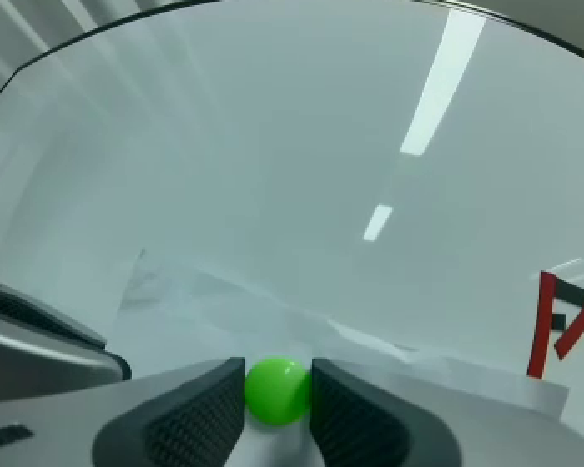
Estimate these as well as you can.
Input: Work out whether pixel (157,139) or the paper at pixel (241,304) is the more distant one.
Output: Pixel (157,139) is the more distant one.
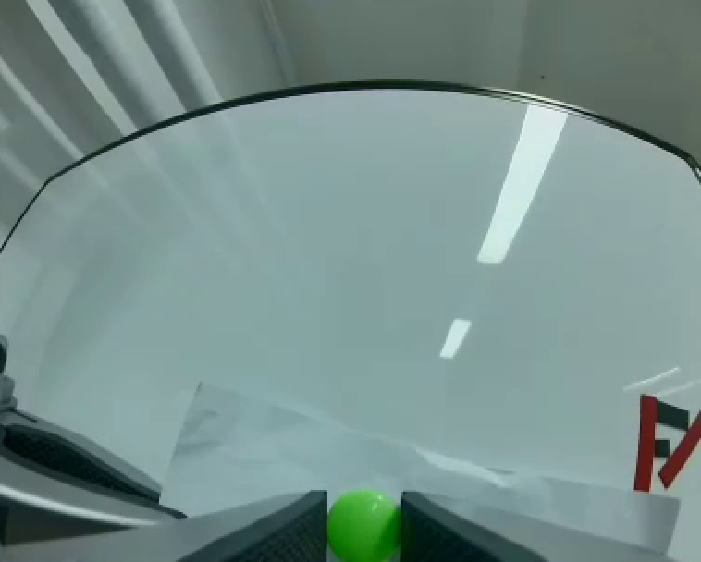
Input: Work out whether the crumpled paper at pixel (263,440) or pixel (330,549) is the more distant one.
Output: The crumpled paper at pixel (263,440) is the more distant one.
